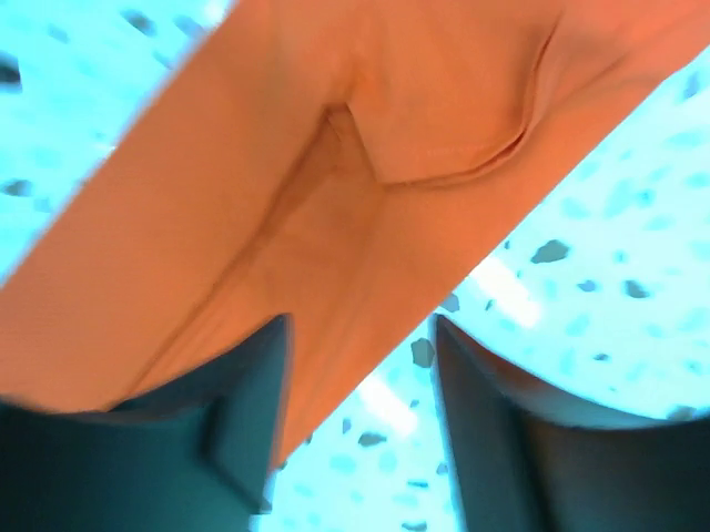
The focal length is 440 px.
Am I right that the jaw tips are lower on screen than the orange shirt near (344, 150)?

Yes.

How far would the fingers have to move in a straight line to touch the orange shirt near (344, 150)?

My estimate: 13.1 centimetres.

